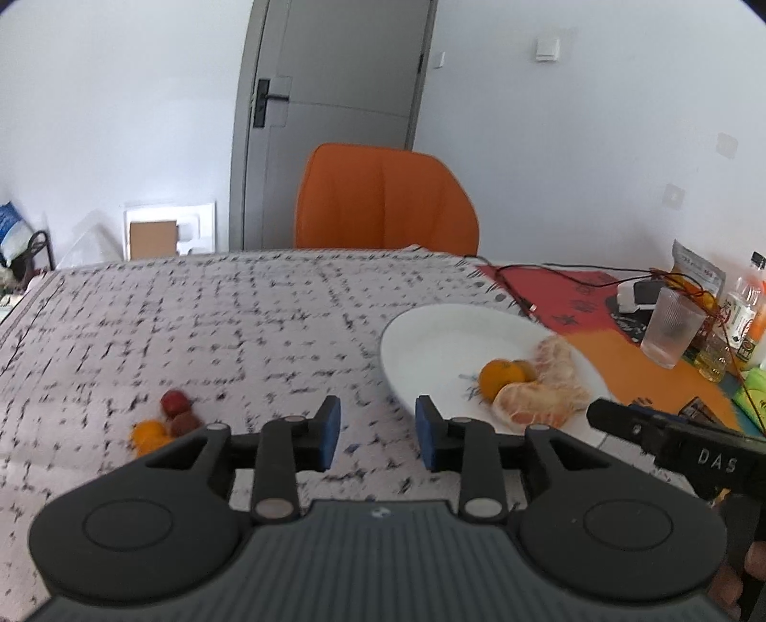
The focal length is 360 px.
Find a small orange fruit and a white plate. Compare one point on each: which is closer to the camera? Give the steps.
Small orange fruit: at (498, 372), depth ~ 27.7 cm
White plate: at (434, 348), depth ~ 32.6 cm
Compare the depths: 27.7 < 32.6
Closer to the camera: small orange fruit
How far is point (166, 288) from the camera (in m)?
0.374
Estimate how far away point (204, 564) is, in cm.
4.1
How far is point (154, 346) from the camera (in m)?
0.277
